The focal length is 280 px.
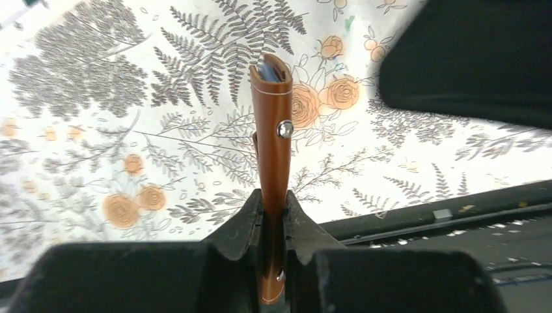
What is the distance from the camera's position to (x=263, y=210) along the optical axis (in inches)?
4.31

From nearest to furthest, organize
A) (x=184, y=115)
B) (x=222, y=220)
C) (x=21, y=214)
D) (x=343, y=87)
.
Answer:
(x=343, y=87) → (x=184, y=115) → (x=222, y=220) → (x=21, y=214)

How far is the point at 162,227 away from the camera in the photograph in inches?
11.63

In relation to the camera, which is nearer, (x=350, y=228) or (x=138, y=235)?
(x=350, y=228)

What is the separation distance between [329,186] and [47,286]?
0.802 ft

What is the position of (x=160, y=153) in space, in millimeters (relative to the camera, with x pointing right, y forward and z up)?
(-116, 276, 6)

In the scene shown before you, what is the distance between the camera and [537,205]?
0.247m

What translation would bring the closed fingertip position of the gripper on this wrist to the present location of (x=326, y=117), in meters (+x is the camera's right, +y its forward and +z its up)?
(0.046, 0.100, 0.056)

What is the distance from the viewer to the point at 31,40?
0.265m

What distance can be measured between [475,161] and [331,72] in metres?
0.149

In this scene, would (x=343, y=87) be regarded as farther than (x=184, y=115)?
No

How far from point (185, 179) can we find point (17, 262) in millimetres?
245

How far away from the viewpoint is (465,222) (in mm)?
258

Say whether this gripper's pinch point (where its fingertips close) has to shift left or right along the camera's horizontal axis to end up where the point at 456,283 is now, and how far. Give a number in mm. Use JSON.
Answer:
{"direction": "right", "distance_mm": 22}

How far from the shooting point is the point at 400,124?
0.798ft

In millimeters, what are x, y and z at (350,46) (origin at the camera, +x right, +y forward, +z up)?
(61, 234, 95)

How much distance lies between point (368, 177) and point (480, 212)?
0.357ft

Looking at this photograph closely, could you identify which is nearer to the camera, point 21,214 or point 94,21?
point 94,21

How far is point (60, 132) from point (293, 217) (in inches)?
11.69

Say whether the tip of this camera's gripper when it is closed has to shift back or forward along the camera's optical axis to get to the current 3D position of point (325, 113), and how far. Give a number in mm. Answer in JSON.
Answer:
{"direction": "forward", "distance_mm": 100}

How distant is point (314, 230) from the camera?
0.089 m

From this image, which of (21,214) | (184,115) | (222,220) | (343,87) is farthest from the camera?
(21,214)

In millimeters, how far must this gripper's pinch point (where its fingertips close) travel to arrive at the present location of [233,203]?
139

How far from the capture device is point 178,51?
0.826ft

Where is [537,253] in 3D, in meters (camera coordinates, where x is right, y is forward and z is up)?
(0.237, 0.253, -0.086)

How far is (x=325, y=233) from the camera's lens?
0.086m

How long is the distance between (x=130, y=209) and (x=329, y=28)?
0.264 meters
